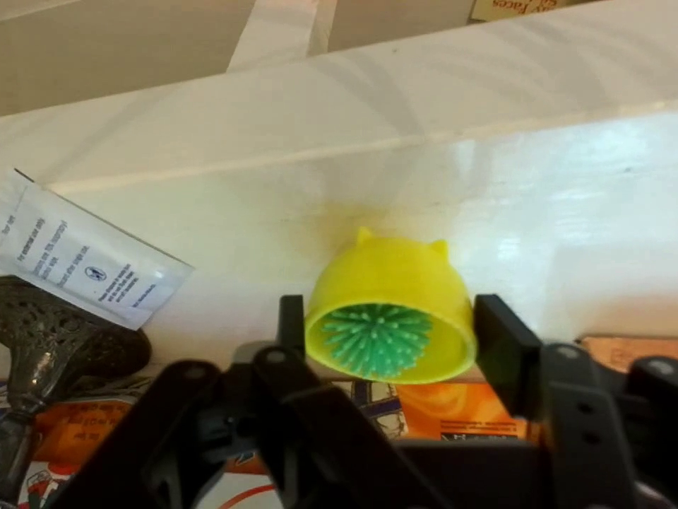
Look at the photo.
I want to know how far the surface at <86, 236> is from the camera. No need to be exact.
~20 cm
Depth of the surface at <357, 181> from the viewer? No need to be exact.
~17 cm
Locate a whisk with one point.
No whisk in this image
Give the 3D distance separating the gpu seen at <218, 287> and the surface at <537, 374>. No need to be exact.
Not found
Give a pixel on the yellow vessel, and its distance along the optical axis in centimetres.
<393, 272>, 15 cm
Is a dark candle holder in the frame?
Yep
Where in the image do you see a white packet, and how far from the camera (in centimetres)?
<82, 247>, 20 cm
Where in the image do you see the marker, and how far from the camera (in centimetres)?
Not in this picture
